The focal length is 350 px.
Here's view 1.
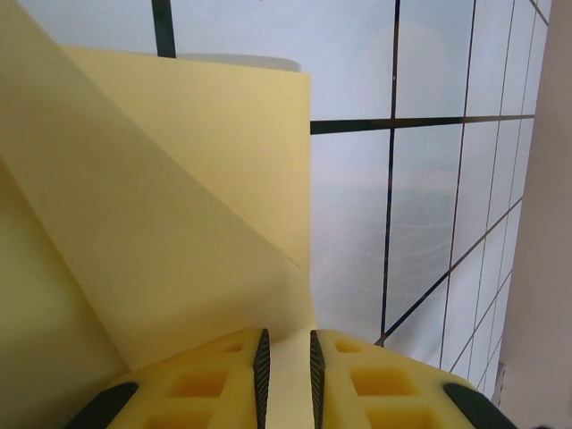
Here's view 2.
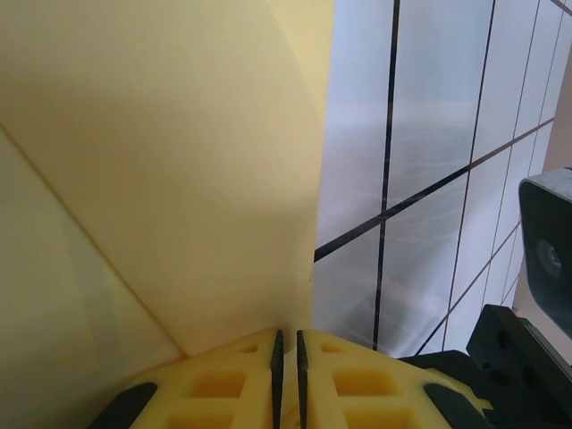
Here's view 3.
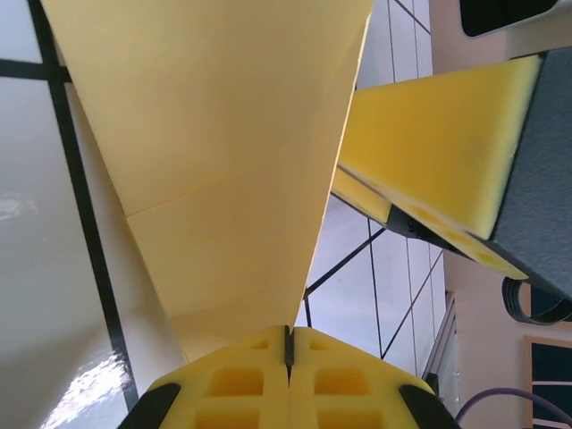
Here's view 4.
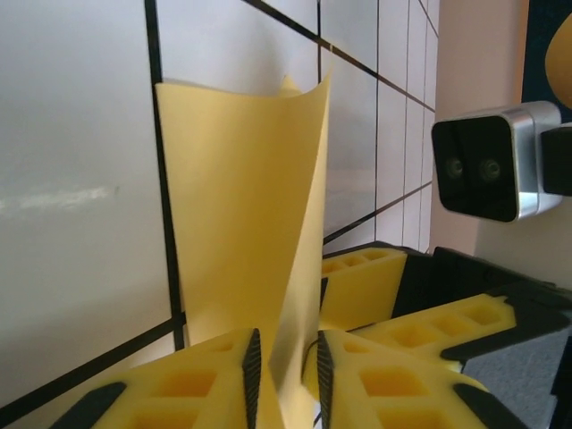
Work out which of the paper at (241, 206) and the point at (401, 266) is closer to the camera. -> paper at (241, 206)
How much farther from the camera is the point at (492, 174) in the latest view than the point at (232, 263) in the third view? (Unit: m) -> 0.037
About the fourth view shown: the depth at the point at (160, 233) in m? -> 0.095
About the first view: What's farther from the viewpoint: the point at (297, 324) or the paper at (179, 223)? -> point at (297, 324)
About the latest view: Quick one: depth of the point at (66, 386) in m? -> 0.075
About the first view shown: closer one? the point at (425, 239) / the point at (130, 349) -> point at (130, 349)
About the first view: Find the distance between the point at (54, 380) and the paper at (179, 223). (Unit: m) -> 0.035
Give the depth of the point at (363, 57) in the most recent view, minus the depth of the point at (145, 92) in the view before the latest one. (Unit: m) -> 0.140
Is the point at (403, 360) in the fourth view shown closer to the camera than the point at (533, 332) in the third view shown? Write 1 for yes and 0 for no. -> 1
